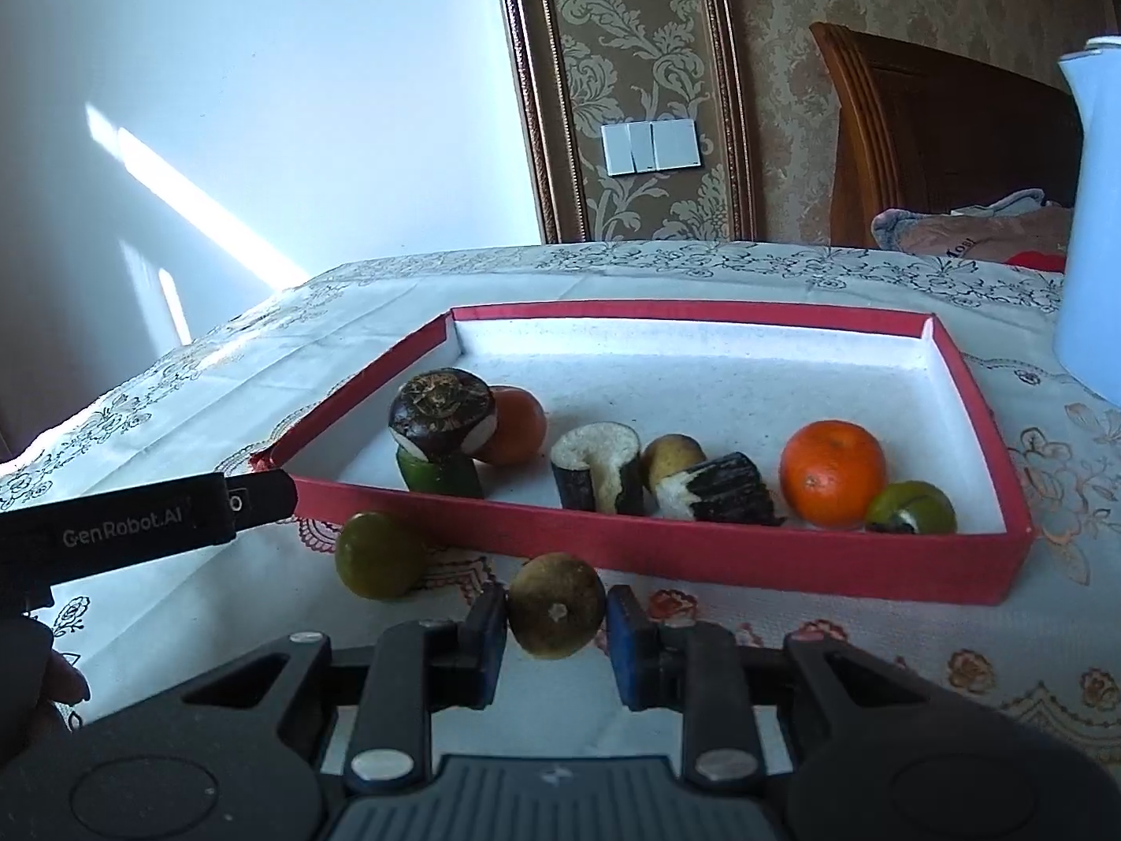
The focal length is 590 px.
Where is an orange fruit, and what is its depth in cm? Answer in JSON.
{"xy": [517, 426], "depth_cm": 26.5}
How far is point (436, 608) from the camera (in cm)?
20.8
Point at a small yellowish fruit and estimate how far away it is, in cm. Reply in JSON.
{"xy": [673, 459], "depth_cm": 21.7}
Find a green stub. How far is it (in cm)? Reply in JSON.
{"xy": [440, 475], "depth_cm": 24.2}
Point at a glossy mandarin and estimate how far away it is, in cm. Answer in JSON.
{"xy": [833, 473], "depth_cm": 19.2}
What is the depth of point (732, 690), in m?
0.07
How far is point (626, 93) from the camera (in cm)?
84.8
